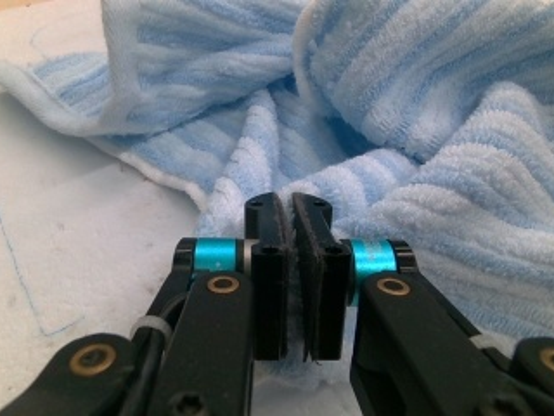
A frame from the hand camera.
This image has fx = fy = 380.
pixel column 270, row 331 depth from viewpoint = 8.3 cm
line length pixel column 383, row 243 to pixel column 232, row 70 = 12.7 cm
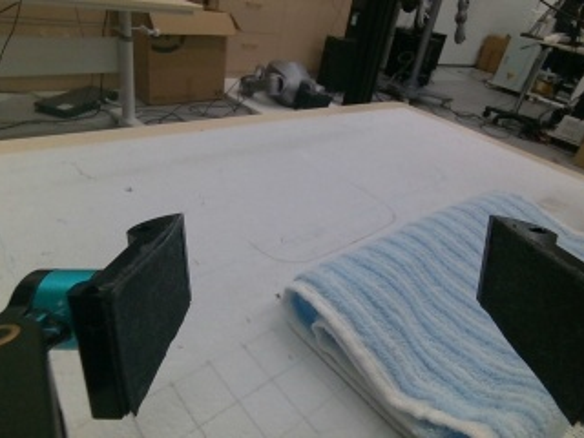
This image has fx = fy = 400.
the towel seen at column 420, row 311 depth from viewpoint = 22.7 cm
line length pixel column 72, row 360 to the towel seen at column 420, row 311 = 18.1 cm
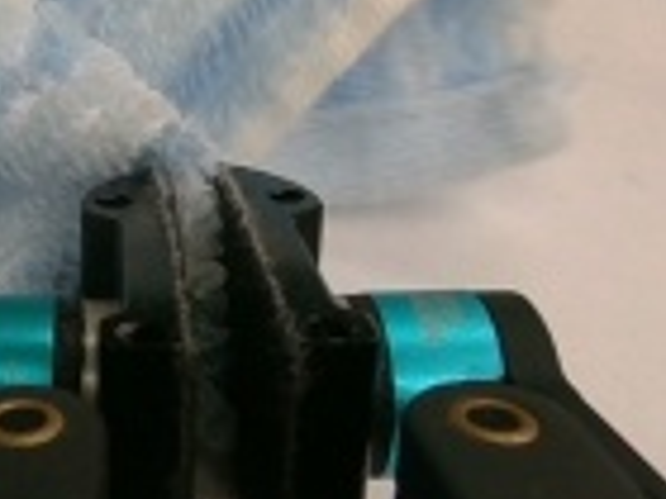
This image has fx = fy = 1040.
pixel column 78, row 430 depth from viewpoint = 6.4 cm
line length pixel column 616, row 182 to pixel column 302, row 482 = 10.9 cm
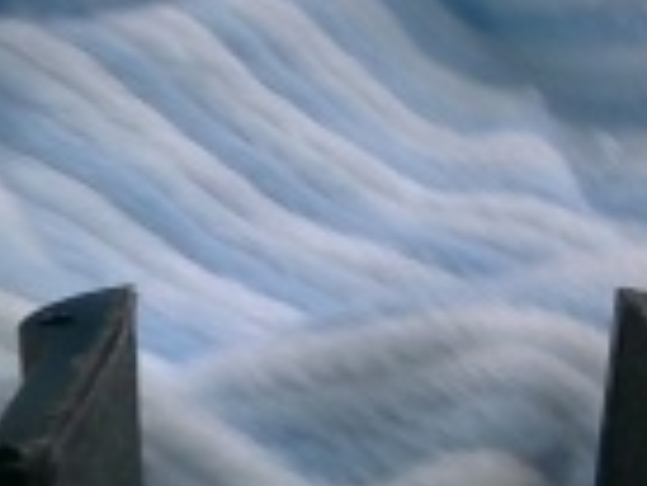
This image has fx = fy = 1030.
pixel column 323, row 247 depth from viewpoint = 16.4 cm
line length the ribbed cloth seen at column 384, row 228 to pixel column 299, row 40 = 4.2 cm
